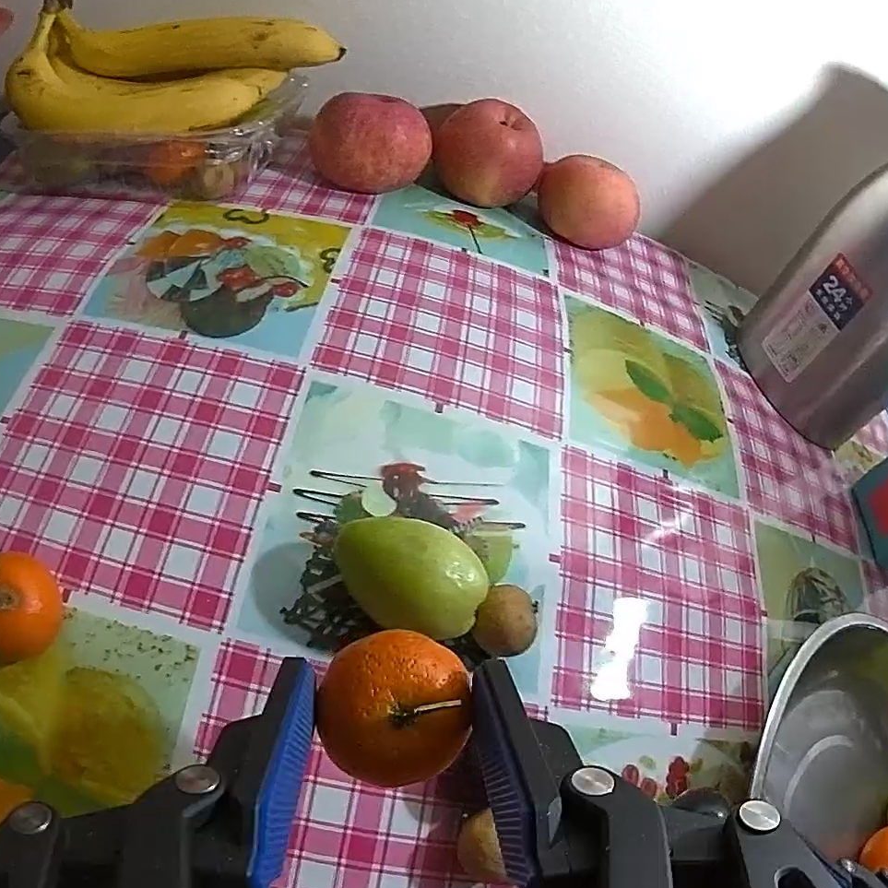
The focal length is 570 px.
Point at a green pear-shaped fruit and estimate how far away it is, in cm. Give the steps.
Pixel: (405, 572)
Edges: (335, 560), (487, 592)
Span in pixels = √((487 - 335)² + (592 - 560)²) = 155 px
Physical span ≈ 5.2 cm
Depth = focal length × physical span / span in pixels = 570 × 5.2 / 155 = 19.1 cm
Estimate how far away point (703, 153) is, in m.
0.32
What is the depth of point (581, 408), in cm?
27.3
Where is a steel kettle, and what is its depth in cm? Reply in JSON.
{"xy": [861, 355], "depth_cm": 26.0}
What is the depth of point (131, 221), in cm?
27.2
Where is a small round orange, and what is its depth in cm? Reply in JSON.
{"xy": [10, 600], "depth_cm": 15.0}
